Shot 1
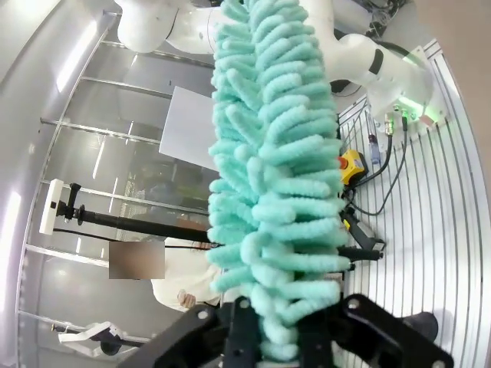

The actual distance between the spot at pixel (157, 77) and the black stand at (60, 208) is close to 2.86 meters.
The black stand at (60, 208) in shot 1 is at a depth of 0.33 meters.
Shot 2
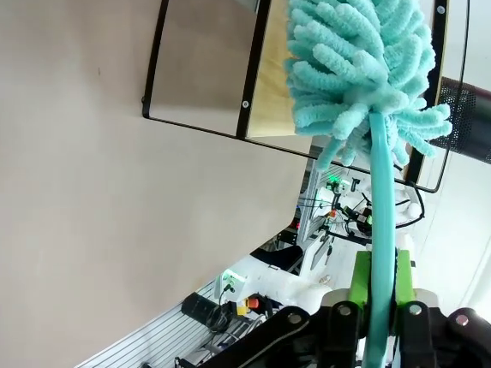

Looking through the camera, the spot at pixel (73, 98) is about 0.33 meters away.
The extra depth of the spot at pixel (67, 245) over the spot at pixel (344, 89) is 0.24 meters.
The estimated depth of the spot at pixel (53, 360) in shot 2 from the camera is 0.36 meters.
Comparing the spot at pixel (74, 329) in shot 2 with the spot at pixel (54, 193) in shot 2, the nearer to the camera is the spot at pixel (54, 193) in shot 2.
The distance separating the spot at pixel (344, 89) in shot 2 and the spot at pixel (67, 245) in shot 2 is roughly 0.40 meters.
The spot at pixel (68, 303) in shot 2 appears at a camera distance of 0.39 meters.
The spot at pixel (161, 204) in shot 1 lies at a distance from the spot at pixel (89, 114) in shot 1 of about 1.16 meters.
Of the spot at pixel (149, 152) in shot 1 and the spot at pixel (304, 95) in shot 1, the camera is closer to the spot at pixel (304, 95) in shot 1.
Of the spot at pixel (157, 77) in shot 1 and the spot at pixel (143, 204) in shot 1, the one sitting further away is the spot at pixel (157, 77) in shot 1.
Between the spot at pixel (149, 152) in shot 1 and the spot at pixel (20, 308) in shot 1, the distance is 1.91 meters.
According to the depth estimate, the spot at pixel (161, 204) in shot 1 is 2.47 meters from the camera.
